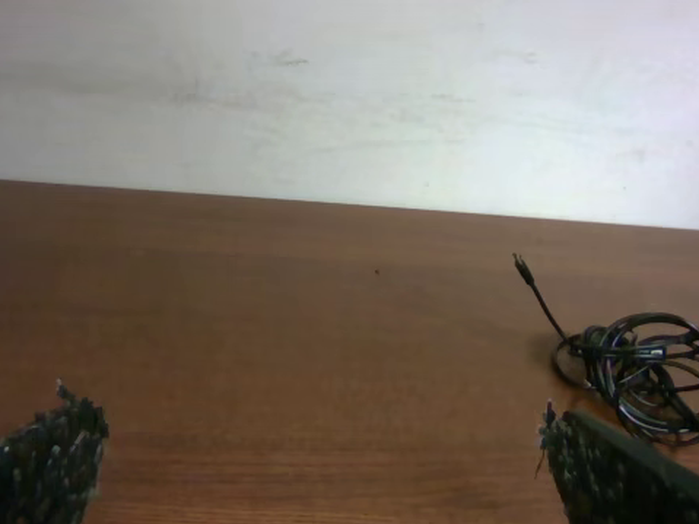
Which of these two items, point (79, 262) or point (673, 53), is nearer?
point (79, 262)

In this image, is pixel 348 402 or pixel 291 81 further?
pixel 291 81

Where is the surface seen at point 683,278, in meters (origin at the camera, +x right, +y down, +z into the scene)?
(0.377, 0.018, 0.541)

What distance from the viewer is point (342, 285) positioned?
18.00 inches

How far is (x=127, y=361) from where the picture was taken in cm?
33.9

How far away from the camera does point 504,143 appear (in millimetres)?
601

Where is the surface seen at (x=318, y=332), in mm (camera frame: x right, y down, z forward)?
(-26, 58, 391)

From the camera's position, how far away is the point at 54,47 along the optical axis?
52.8cm

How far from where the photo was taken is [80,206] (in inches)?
21.68

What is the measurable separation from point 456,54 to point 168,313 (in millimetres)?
421

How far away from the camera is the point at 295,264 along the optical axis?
1.580ft

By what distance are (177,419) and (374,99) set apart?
42.4cm

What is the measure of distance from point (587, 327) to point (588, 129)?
0.307 metres

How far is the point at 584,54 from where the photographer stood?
549 mm

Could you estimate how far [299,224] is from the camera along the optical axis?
565mm

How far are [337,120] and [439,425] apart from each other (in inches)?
15.47

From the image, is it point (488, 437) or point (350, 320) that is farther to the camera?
point (350, 320)

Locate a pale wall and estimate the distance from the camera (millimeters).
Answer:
(336, 88), 562 millimeters
